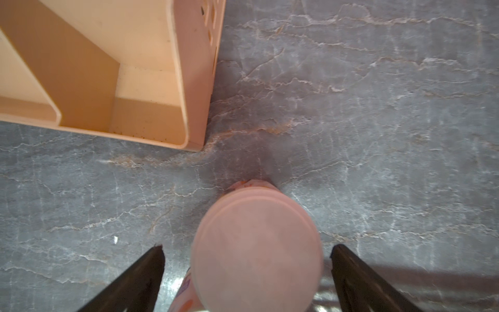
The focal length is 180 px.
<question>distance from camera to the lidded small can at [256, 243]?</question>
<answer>8 centimetres.</answer>
